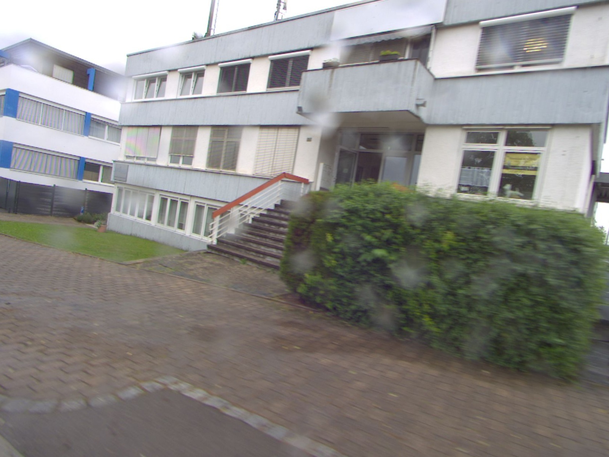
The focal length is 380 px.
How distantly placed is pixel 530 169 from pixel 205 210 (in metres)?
13.1

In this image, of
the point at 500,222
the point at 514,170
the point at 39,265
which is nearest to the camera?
the point at 500,222

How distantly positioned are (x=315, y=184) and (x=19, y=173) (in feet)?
75.5

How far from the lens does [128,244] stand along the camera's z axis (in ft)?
52.7

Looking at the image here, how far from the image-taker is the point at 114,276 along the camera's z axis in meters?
7.42

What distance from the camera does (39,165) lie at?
26897mm

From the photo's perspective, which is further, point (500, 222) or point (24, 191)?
point (24, 191)

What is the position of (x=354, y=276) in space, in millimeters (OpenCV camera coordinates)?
(781, 725, 5854)

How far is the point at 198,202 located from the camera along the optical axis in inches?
705

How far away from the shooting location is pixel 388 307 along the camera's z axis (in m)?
5.33

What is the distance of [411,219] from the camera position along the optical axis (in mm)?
5449

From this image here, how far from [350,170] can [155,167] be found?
34.1 feet

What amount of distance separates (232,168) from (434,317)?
12.9m

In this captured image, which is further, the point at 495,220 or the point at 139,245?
the point at 139,245

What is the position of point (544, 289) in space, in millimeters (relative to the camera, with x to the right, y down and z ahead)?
(2963, 724, 4530)

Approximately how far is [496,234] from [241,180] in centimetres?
1234

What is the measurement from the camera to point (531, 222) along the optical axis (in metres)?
4.76

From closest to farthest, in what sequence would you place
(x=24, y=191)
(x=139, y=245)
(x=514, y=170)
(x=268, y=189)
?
(x=514, y=170) → (x=268, y=189) → (x=139, y=245) → (x=24, y=191)

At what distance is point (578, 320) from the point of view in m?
4.59

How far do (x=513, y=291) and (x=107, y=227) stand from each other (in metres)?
23.3

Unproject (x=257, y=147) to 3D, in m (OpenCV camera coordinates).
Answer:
(-1.94, -3.21, 15.63)

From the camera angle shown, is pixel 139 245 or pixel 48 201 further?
pixel 48 201

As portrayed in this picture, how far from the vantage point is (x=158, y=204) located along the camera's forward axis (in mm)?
19990
